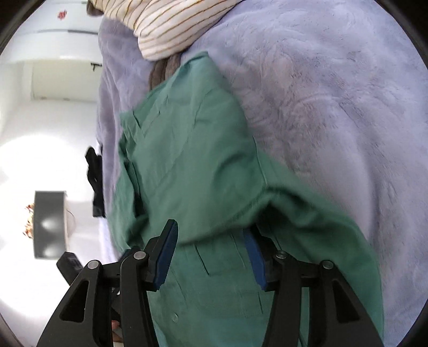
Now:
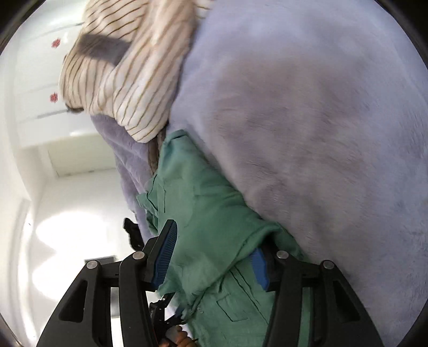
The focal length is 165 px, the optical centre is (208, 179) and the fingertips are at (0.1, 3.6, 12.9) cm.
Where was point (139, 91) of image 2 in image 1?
[184, 4]
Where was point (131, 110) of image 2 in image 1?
[162, 19]
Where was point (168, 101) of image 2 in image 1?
[204, 27]
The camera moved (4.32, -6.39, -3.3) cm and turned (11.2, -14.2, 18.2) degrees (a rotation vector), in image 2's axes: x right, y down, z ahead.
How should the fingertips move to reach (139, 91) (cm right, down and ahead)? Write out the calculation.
Same point in image 1: (184, 4)
Lens distortion: too large to triangulate
Depth by eye ≈ 22.4 cm
Right of the camera ≈ -11.3 cm
Down from the camera ≈ -14.5 cm
Offset = (right, down, depth) − fingertips = (-11.3, -14.5, 22.4) − (0.1, 3.6, 12.9) = (-11.4, -18.1, 9.5) cm
Is that point where the fingertips would close? no
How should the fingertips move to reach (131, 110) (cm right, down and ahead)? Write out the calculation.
Same point in image 1: (162, 19)
Lens distortion: too large to triangulate
Depth by eye ≈ 25.7 cm
Right of the camera ≈ -14.1 cm
Down from the camera ≈ -12.7 cm
Offset = (right, down, depth) − fingertips = (-14.1, -12.7, 25.7) − (0.1, 3.6, 12.9) = (-14.2, -16.3, 12.8) cm
Is that point where the fingertips would close? no
